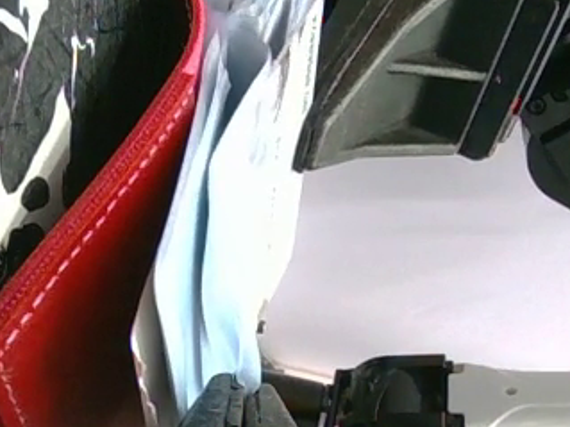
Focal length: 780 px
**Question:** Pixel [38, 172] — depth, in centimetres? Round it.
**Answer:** About 11 centimetres

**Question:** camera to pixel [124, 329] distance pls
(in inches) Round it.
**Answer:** About 5 inches

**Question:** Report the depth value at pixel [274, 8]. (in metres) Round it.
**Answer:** About 0.15 metres

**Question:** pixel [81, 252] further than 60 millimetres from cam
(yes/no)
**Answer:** Yes

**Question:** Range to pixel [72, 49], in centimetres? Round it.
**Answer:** About 11 centimetres

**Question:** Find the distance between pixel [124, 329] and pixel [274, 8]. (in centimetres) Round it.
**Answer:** About 7 centimetres

